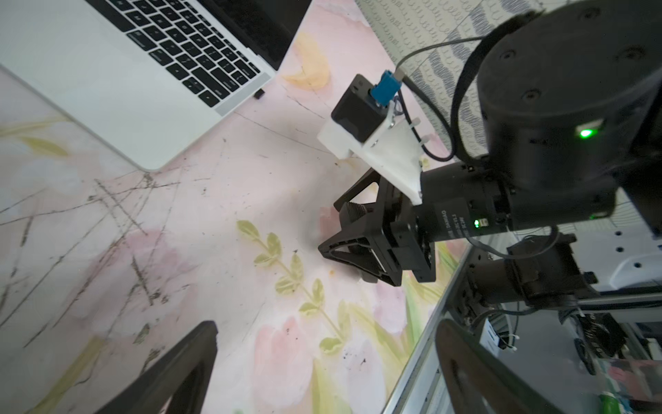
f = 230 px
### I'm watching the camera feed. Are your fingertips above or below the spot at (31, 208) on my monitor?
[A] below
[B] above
[A]

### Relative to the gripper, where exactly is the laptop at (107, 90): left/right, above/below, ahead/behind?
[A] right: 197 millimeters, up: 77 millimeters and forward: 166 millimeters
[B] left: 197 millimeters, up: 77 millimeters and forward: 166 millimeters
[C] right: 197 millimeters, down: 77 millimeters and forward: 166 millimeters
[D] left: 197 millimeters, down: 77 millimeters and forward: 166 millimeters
[B]

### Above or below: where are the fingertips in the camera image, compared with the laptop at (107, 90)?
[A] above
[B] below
[B]

